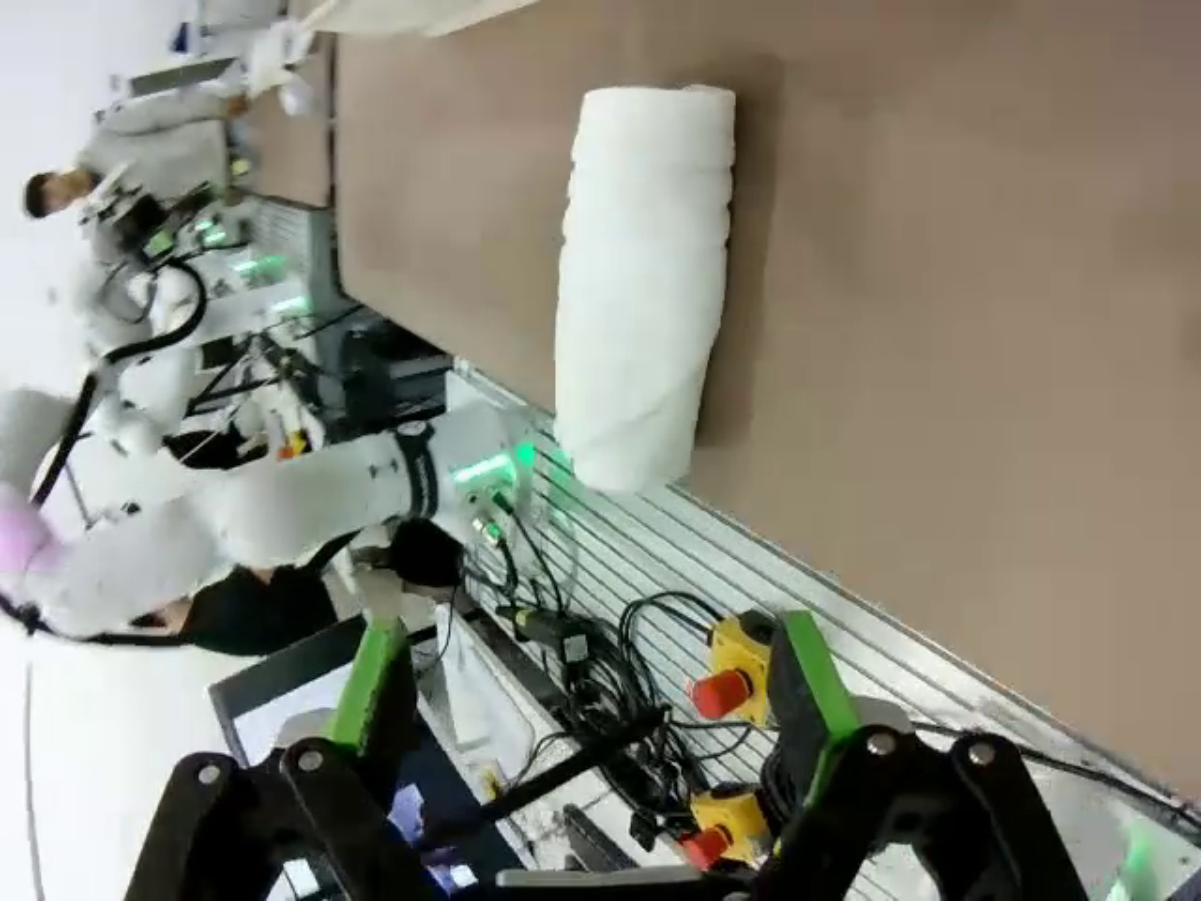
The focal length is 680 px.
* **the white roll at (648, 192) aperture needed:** 84 mm
